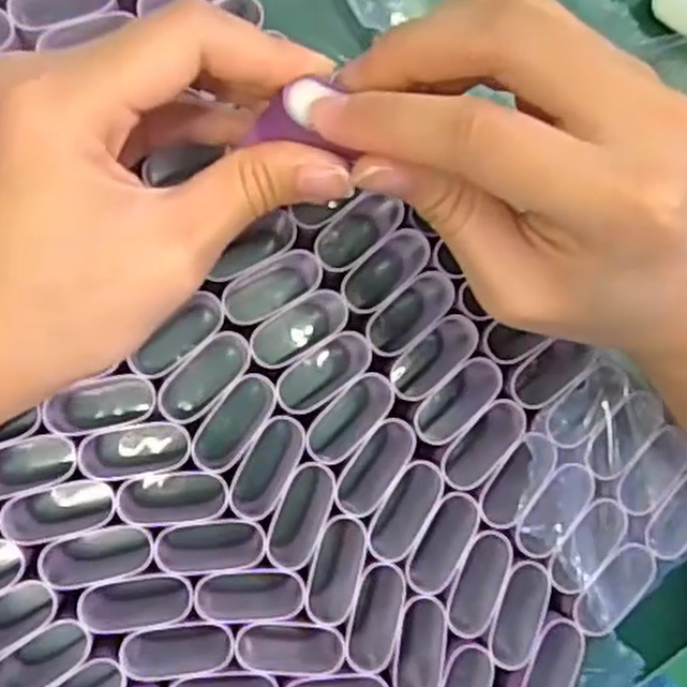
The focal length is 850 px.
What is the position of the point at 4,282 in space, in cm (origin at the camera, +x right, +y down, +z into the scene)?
(-8.1, -1.5, 19.9)

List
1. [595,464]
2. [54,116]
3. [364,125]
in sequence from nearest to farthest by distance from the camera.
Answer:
[54,116]
[364,125]
[595,464]

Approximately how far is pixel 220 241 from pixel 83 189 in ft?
0.13

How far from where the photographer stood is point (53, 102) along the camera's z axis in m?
0.18

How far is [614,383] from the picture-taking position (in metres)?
0.29

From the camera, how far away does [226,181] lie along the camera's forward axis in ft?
0.71

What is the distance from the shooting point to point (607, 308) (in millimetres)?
221

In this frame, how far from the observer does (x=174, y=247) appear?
8.28 inches

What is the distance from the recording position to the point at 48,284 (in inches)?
7.96

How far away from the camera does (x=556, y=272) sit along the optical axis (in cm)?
22.2

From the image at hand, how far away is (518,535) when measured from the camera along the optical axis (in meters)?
0.28

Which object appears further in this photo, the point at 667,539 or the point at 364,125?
the point at 667,539

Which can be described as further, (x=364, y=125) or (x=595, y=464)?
(x=595, y=464)

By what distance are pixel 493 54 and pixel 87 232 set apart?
105 millimetres

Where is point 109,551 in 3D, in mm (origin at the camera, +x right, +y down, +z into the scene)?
(-83, 74, 302)

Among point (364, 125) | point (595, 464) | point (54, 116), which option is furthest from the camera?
point (595, 464)

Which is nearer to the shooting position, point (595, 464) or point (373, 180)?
point (373, 180)

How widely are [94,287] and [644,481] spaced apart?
0.628 ft

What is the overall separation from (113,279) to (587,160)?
11.7 cm

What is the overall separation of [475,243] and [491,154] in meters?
0.03

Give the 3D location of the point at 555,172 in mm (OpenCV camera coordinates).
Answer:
(48, -39, 193)

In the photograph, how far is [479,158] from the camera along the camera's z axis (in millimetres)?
195

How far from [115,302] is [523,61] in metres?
0.12
